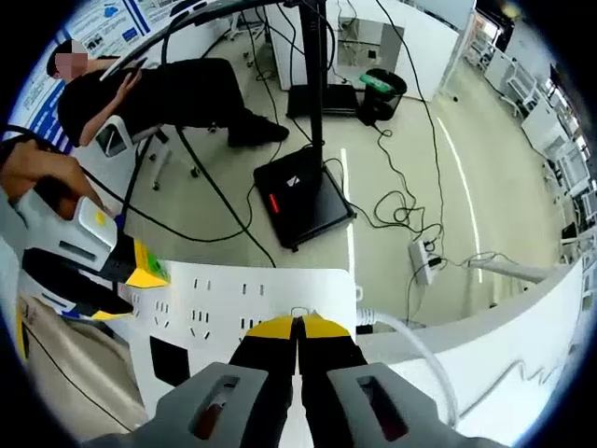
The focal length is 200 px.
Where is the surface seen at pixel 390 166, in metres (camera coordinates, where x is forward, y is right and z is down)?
(0.986, 0.519, -0.338)

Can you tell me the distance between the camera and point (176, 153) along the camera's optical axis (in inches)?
45.73

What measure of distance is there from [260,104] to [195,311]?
4.911 feet

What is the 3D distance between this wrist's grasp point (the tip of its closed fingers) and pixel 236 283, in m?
0.057

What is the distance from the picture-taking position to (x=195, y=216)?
100.9 centimetres

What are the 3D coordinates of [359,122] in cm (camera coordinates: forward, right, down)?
(109.8, 39.6, -66.9)

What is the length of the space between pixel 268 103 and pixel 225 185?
2.402 feet

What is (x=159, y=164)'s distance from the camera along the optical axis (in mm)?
1152

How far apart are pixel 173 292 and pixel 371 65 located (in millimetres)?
2070

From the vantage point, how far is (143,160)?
1.209 metres

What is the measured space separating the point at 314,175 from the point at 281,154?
349mm

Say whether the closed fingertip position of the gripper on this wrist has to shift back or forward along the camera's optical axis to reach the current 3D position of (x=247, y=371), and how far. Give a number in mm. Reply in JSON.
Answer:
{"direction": "back", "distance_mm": 74}

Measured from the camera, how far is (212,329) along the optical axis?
119 millimetres

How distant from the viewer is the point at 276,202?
0.911 m

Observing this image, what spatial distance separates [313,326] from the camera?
0.091m

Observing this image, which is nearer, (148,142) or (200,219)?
(200,219)

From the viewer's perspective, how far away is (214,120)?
82.9 cm

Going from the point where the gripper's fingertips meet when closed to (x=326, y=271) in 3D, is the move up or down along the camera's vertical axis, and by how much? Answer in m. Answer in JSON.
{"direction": "up", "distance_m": 0.026}

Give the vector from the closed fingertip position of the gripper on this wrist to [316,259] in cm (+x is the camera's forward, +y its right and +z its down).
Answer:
(74.9, 7.3, 9.5)

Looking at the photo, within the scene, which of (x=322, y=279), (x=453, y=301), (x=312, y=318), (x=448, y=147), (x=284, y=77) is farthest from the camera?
(x=284, y=77)

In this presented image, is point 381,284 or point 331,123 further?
point 331,123

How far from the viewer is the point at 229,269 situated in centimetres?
13.4

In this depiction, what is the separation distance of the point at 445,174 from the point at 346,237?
31.23 inches

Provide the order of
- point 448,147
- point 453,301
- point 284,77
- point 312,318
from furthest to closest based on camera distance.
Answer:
point 284,77 > point 448,147 > point 453,301 > point 312,318

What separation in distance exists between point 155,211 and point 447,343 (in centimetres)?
144.8

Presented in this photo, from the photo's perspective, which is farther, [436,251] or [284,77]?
[284,77]

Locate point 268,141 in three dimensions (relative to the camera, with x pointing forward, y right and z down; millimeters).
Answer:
(1107, -181, -517)
